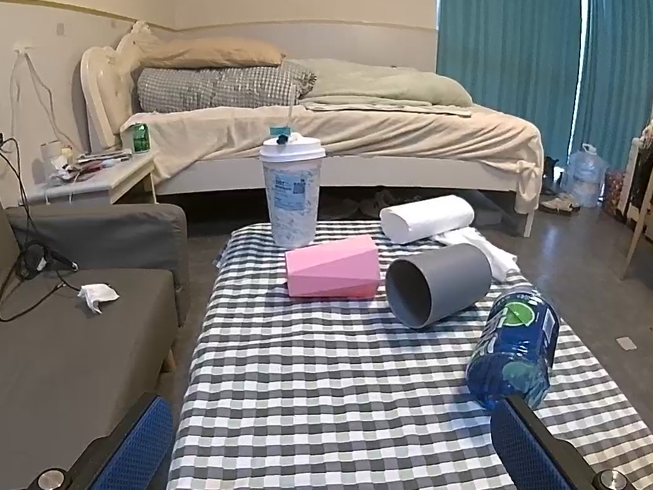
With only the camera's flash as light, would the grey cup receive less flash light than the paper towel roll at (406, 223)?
no
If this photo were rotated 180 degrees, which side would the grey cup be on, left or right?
left
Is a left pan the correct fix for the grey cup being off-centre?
no
